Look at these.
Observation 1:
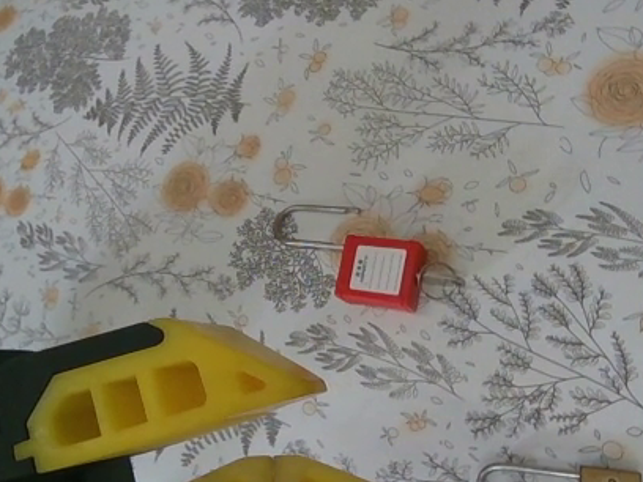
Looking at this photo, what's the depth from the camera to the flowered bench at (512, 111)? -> 38.0 cm
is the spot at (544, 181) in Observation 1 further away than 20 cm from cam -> yes
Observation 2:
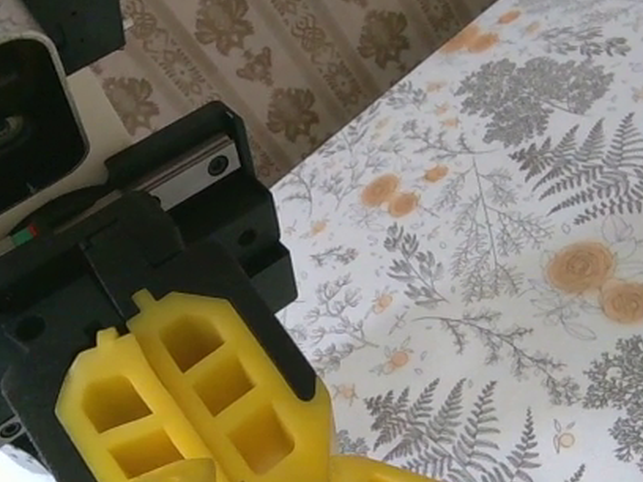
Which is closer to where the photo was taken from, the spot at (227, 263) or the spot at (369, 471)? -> the spot at (369, 471)
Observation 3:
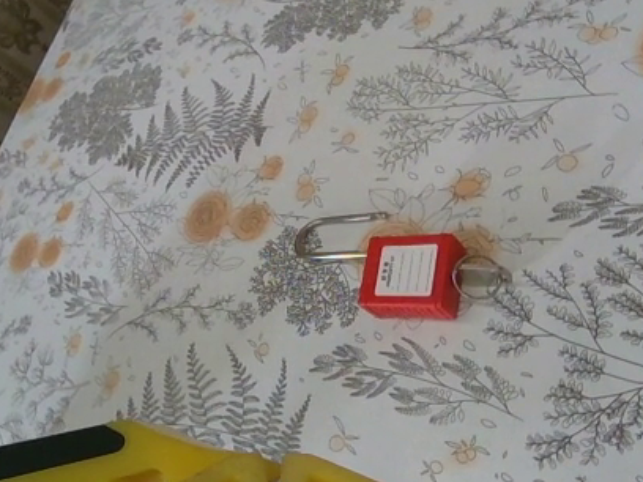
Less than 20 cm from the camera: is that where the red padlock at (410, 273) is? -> no
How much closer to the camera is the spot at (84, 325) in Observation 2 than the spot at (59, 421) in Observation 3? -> 29.7 cm
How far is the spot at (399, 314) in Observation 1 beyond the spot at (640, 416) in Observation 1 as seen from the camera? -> 5.7 cm
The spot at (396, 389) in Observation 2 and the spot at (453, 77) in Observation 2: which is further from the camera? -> the spot at (453, 77) in Observation 2
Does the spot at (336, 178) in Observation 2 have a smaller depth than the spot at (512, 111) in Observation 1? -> no
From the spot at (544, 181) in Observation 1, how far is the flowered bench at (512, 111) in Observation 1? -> 5.0 cm
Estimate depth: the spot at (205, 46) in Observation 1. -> 48.8 cm
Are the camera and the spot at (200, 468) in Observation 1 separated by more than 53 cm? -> no
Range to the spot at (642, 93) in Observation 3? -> 30.8 cm
